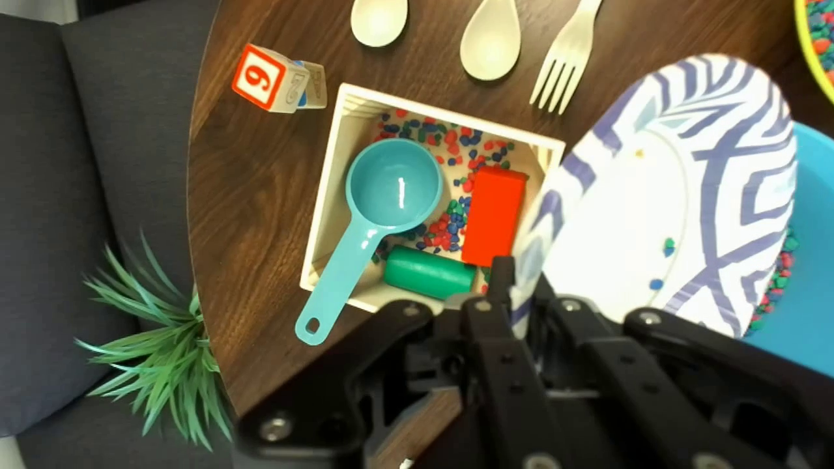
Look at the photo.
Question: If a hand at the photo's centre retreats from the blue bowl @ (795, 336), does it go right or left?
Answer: left

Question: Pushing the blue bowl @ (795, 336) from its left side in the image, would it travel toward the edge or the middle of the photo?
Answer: the edge

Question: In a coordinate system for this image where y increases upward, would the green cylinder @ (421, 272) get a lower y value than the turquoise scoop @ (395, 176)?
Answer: yes

